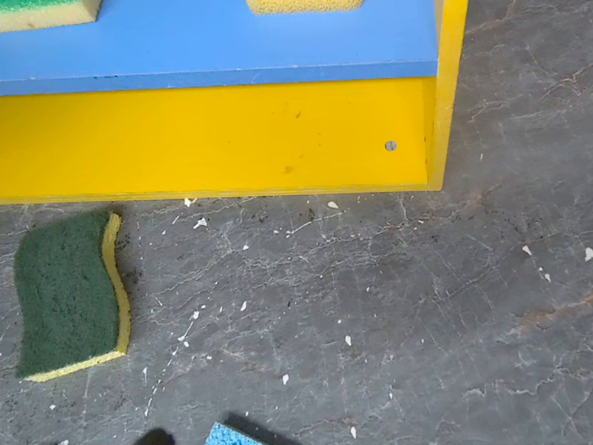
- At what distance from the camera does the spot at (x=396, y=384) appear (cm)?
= 30.6
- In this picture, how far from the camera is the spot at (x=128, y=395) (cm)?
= 35.2
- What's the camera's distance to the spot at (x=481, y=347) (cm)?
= 30.0
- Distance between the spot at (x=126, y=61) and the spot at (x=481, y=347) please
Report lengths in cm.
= 28.6
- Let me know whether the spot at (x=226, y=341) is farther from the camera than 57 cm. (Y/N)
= N
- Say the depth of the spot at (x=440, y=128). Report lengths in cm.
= 28.4
